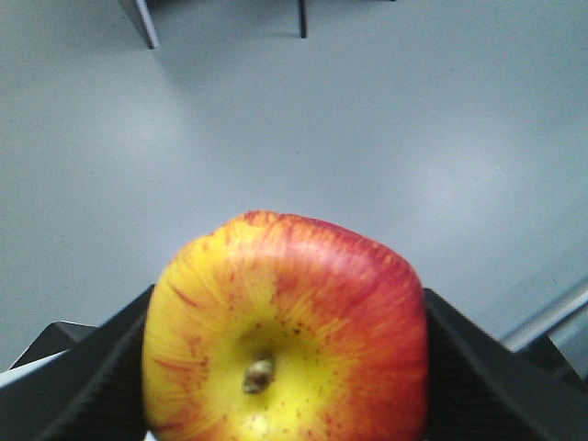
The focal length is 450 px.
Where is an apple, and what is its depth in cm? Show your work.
Pixel: (287, 322)
Opposite edges: (145, 326), (425, 326)
Apparent span = 425 - 145 = 280 px
Real span ≈ 6.2 cm
Distance from the camera = focal length · real span / apparent span = 450 · 6.2 / 280 = 10.0 cm
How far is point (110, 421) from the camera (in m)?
0.084
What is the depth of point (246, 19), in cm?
149.3
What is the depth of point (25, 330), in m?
1.089
